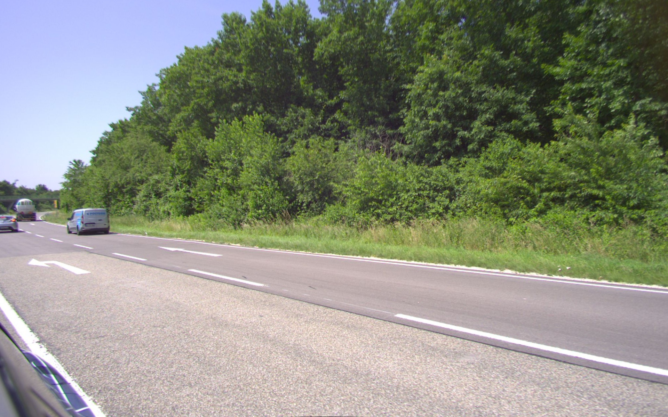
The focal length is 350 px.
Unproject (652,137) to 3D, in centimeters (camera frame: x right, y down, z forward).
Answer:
(1006, -213, 1080)

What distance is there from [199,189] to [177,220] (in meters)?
3.13

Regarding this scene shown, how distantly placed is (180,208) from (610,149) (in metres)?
26.5

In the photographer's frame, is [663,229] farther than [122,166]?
No

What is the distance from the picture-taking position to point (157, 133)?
1998 inches

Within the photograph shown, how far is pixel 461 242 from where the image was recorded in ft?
36.4

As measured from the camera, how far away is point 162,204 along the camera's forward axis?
32.2 metres

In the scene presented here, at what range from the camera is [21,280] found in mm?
8008

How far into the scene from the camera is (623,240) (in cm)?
959

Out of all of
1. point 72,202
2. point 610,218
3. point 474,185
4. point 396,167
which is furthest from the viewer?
point 72,202

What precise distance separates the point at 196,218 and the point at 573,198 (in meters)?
23.7

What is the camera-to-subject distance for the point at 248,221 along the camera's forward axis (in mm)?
21722

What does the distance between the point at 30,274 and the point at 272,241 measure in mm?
8177

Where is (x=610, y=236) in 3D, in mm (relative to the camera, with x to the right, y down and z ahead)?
(7735, 786, 9528)

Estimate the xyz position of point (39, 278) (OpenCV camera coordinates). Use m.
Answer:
(-6.79, 1.63, 8.14)

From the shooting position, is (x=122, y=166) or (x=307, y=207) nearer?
(x=307, y=207)

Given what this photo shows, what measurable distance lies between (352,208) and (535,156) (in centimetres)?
980

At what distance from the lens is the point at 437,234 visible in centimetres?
1207

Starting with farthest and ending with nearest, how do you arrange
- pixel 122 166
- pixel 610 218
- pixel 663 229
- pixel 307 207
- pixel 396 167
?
pixel 122 166 → pixel 307 207 → pixel 396 167 → pixel 610 218 → pixel 663 229

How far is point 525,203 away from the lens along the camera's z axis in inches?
482

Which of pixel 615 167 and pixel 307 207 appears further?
pixel 307 207

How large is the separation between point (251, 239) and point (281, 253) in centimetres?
493

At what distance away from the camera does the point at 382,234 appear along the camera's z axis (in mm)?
13139
